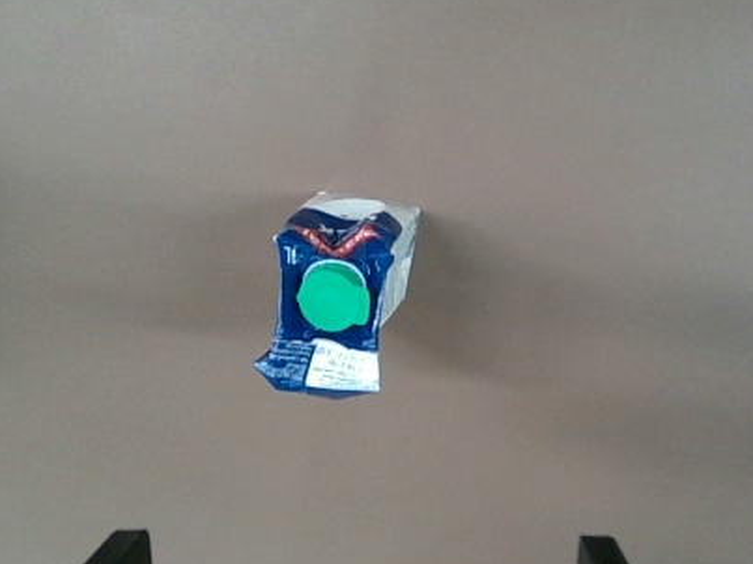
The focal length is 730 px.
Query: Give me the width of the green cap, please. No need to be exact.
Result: 3 cm
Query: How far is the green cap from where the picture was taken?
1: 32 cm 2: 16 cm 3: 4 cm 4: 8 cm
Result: 1
